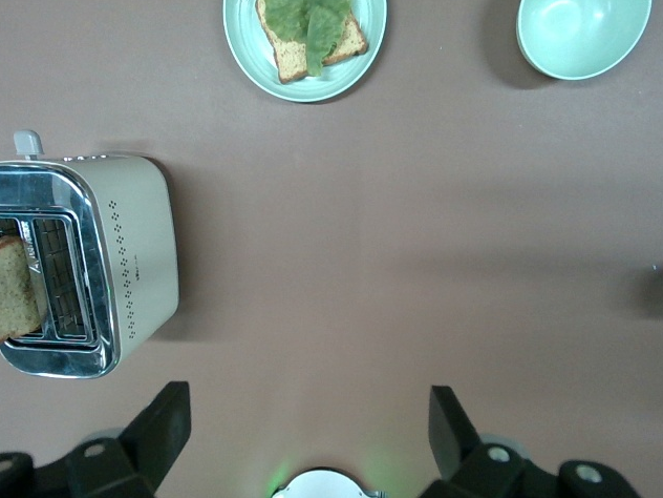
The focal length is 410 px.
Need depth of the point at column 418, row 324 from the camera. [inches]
23.9 in
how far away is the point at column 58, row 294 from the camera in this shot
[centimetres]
45.5 cm
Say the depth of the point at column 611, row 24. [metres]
0.464 m
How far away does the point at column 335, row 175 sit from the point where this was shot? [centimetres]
56.1 cm
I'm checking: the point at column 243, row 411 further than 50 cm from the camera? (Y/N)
Y
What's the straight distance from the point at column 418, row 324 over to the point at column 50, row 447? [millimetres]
700 mm
